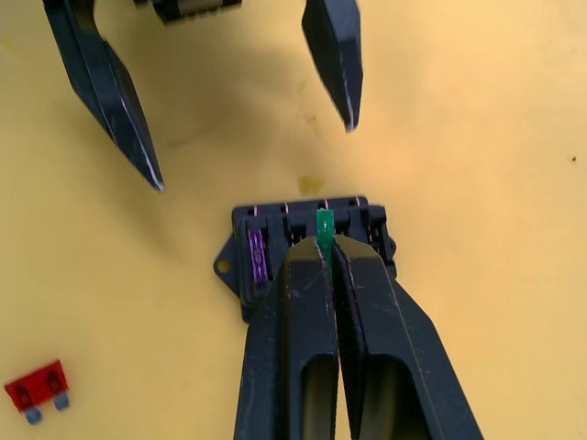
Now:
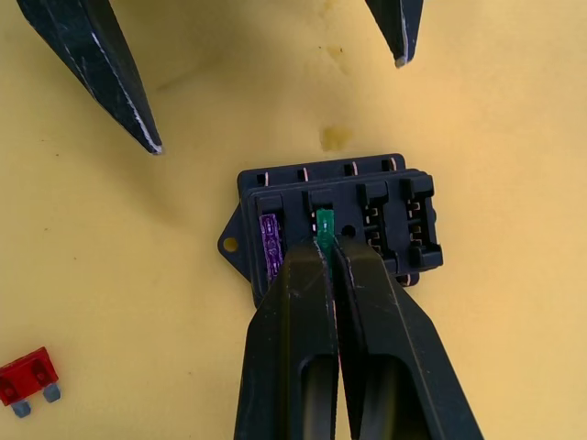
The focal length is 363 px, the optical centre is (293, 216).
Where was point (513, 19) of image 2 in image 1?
[448, 95]
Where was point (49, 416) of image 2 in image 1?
[58, 424]
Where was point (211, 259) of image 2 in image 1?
[207, 282]
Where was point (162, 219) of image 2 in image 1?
[167, 249]
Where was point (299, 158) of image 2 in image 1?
[281, 198]
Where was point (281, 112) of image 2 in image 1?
[266, 164]
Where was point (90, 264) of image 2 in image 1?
[104, 286]
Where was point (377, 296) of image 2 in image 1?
on the gripper
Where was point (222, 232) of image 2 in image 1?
[217, 256]
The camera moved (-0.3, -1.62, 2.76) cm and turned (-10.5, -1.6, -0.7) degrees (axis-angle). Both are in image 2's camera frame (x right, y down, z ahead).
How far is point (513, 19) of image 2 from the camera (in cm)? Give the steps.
Same point in image 1: (448, 95)
Lens distortion: small
With the camera's turn undone = (448, 95) rotated by (10.5, 1.6, 0.7) degrees = (476, 15)
Parallax in x = 476 - 513 = -37 px
Pixels from centre = 476 - 293 = 183 px
Depth = (focal length · move right - pixels from centre · move ahead) / parallax = (363 · (-0.3) - 183 · 2.76) / (-37) = (-108.9 - 505.08) / (-37) = -613.98 / (-37) = 16.6 cm
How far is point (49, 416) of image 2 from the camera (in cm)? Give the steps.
Same point in image 1: (58, 424)
Lens distortion: small
With the camera's turn undone = (58, 424) rotated by (10.5, 1.6, 0.7) degrees = (88, 338)
Parallax in y = 338 - 416 = -78 px
Pixels from centre = 338 - 216 = 122 px
Depth = (focal length · move down - pixels from centre · move ahead) / parallax = (363 · (-1.62) - 122 · 2.76) / (-78) = (-588.06 - 336.72) / (-78) = -924.78 / (-78) = 11.9 cm
